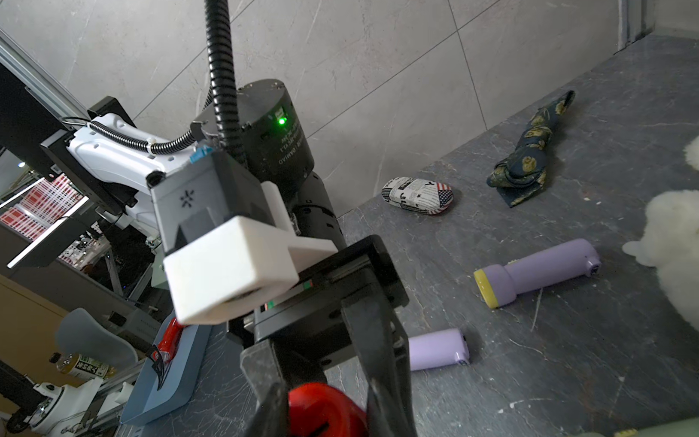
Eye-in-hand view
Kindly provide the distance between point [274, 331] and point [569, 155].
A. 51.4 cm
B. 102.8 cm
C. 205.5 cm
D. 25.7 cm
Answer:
A
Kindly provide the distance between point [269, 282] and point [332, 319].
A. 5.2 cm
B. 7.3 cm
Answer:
B
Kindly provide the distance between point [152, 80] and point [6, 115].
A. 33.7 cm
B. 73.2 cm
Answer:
A
